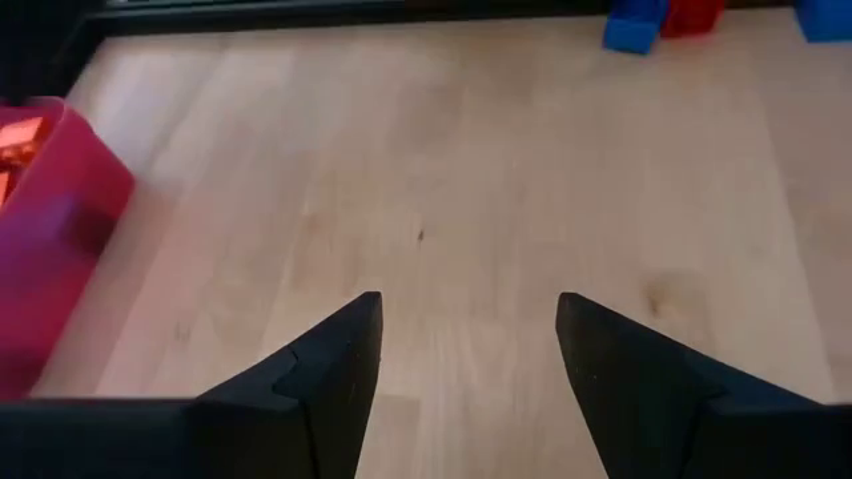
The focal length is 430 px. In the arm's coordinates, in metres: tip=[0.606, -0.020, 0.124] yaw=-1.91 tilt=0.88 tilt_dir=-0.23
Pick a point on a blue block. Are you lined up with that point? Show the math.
Blue block: at (631, 21)
Where the gripper would land if lowered vertically: (482, 402)
Gap right in the image ~ 0.111 m
Gap up in the image ~ 0.224 m
Image right, in the arm's axes = (cos(yaw), sin(yaw)) = (cos(-1.91), sin(-1.91)) = (-0.333, -0.943)
Image up, in the arm's axes = (-sin(yaw), cos(yaw)) = (0.943, -0.333)
Move = gap right * image right + gap up * image up = 0.111 * (-0.333, -0.943) + 0.224 * (0.943, -0.333) = (0.174, -0.179) m
New position = tip + move = (0.606, -0.020) + (0.174, -0.179) = (0.780, -0.199) m
Length of the move = sqrt(0.174**2 + (-0.179)**2) = 0.250 m
Lined up (within 0.02 m)? 0.250 >= 0.02, so no
